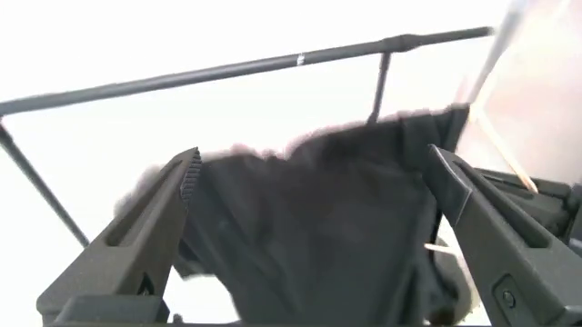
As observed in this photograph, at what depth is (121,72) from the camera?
0.58 metres
